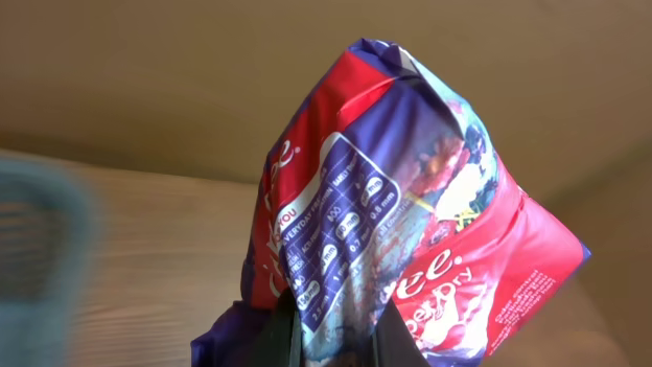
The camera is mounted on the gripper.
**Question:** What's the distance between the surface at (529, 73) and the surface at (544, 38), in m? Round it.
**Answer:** 0.07

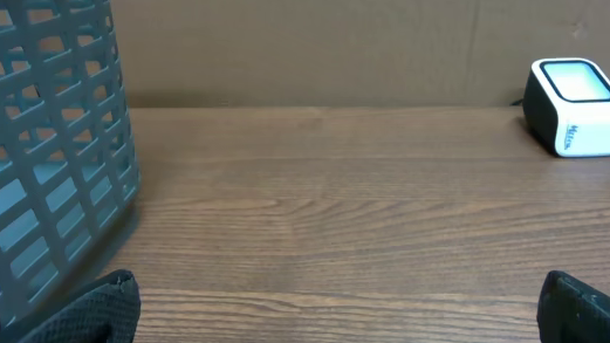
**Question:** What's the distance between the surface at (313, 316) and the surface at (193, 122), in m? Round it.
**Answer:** 0.40

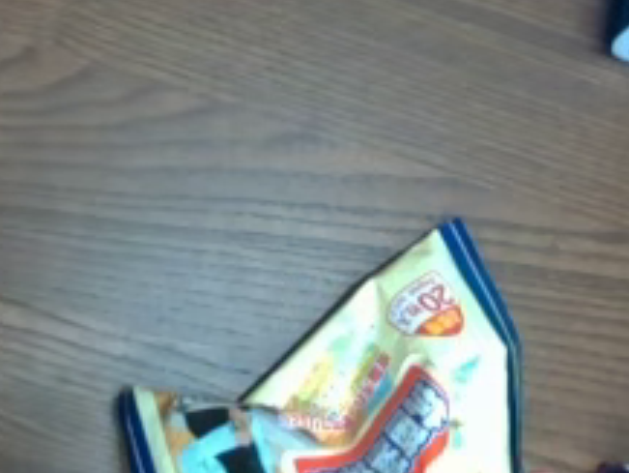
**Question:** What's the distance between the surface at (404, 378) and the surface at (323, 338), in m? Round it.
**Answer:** 0.05

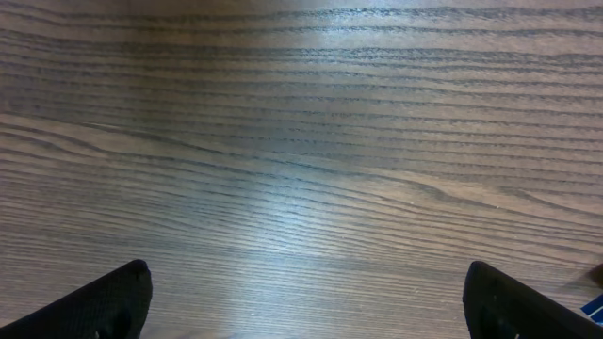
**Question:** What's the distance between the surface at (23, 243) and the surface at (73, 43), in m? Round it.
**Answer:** 0.13

